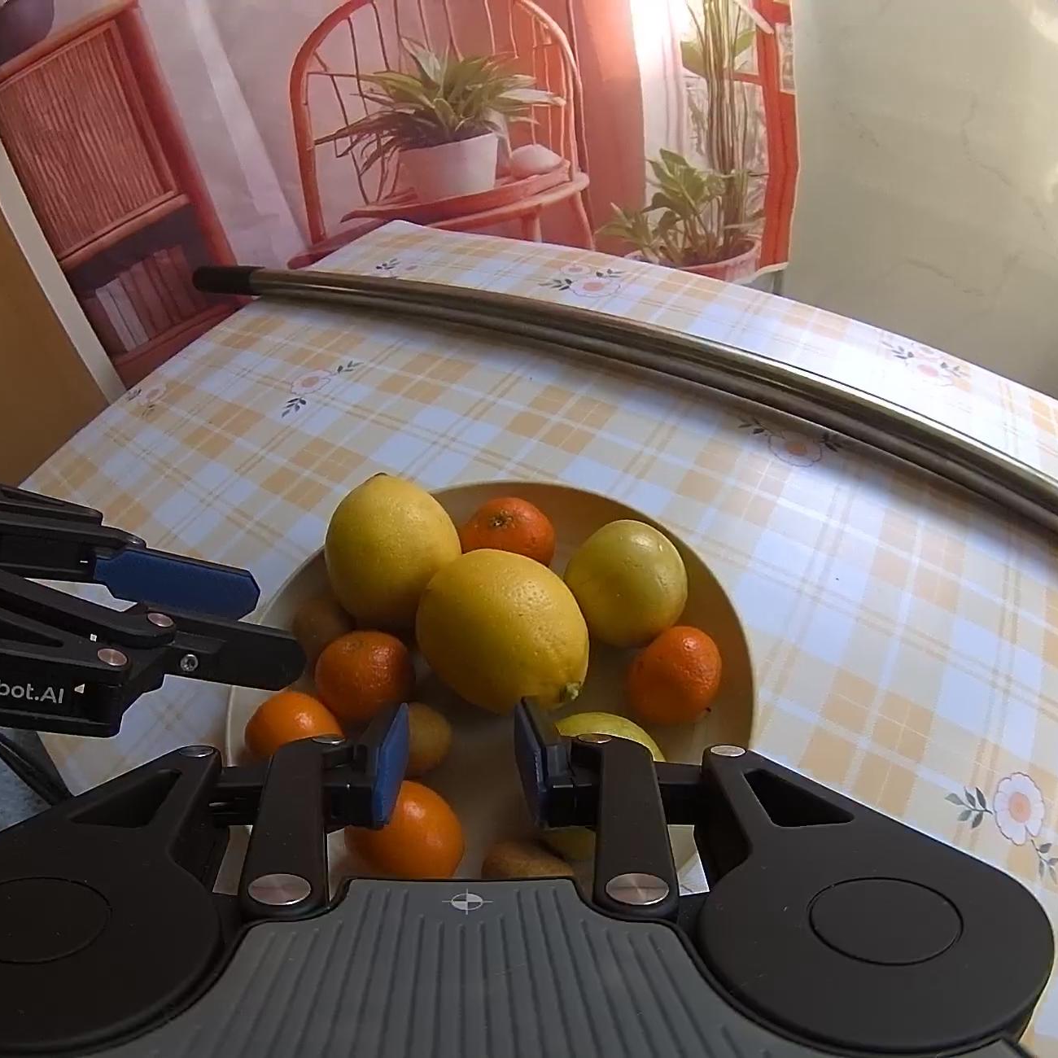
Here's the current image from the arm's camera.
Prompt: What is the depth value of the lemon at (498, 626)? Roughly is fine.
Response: Around 8 inches.

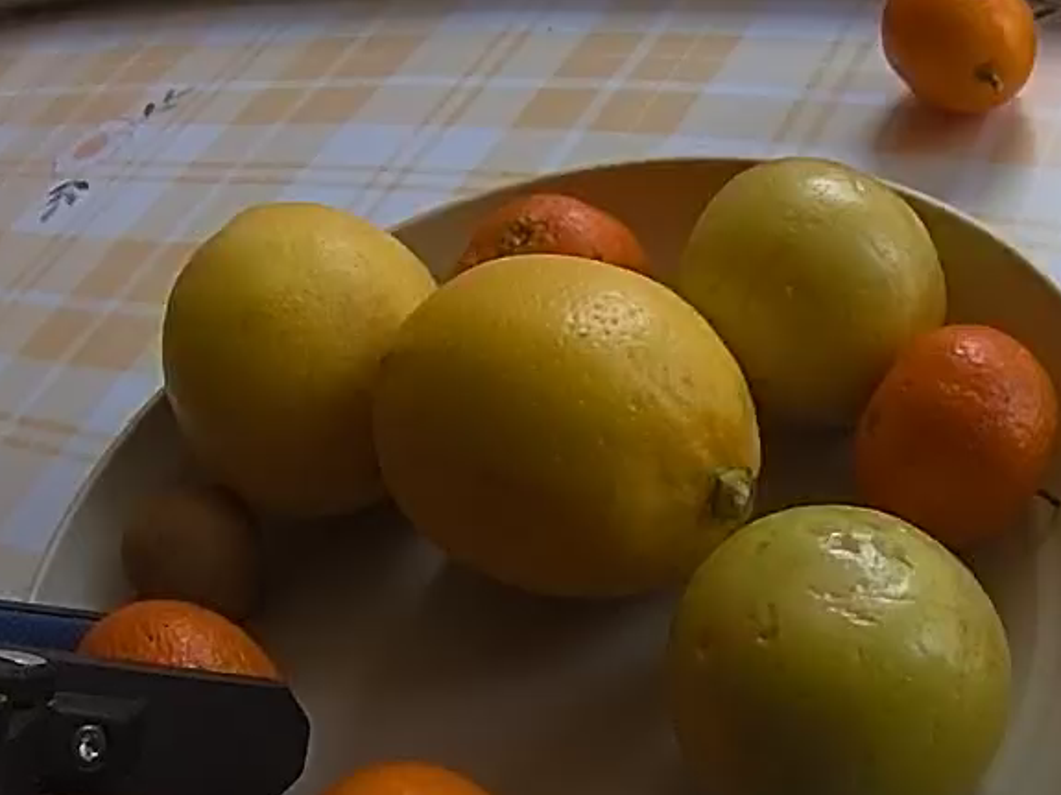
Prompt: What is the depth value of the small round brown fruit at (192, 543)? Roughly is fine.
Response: Around 10 inches.

